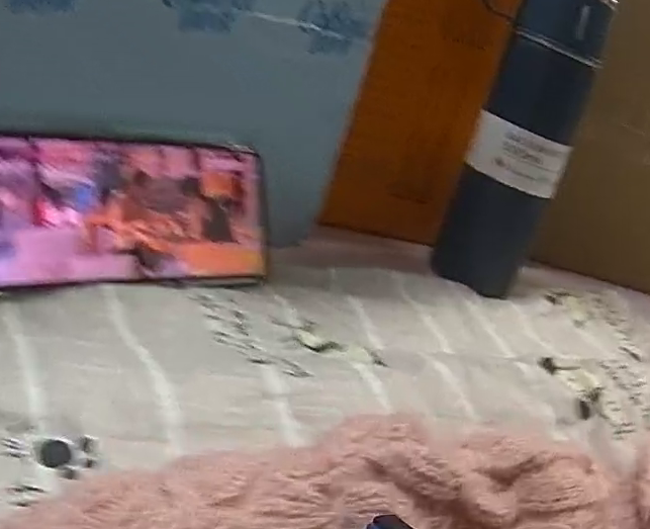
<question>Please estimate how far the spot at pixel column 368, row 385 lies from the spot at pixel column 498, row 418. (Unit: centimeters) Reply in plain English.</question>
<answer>approx 6 cm</answer>
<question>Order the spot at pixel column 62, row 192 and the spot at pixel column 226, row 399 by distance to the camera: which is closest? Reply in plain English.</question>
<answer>Closer: the spot at pixel column 226, row 399</answer>
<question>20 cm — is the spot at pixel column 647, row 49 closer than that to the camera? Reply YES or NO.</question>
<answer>NO</answer>
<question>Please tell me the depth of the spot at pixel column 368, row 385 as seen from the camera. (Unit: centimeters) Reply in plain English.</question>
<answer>The spot at pixel column 368, row 385 sits about 31 cm away.</answer>
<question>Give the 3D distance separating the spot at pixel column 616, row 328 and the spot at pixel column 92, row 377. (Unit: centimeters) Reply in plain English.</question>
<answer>About 41 cm apart.</answer>
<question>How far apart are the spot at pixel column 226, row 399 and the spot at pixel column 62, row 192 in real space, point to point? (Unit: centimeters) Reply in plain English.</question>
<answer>They're about 13 cm apart.</answer>
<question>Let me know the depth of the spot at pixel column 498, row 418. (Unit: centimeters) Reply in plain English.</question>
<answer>31 cm.</answer>
